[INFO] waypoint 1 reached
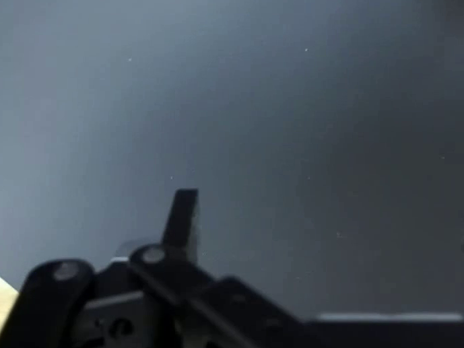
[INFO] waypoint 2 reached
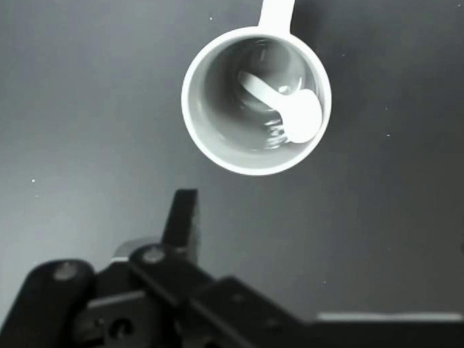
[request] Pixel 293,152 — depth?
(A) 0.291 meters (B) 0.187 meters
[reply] (A)
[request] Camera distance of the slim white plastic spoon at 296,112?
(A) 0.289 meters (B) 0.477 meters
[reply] (A)
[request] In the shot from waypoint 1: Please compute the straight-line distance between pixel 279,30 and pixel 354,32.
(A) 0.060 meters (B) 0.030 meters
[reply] (A)
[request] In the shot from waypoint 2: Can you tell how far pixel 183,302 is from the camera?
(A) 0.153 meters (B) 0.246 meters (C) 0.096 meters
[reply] (C)
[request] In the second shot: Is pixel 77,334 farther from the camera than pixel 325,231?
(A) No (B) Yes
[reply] (A)
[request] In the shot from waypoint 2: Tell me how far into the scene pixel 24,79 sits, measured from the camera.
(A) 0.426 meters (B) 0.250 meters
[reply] (A)
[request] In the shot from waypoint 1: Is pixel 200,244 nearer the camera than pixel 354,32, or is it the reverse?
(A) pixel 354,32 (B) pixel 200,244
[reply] (A)
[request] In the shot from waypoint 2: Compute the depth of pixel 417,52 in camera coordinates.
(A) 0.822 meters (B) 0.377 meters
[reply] (B)
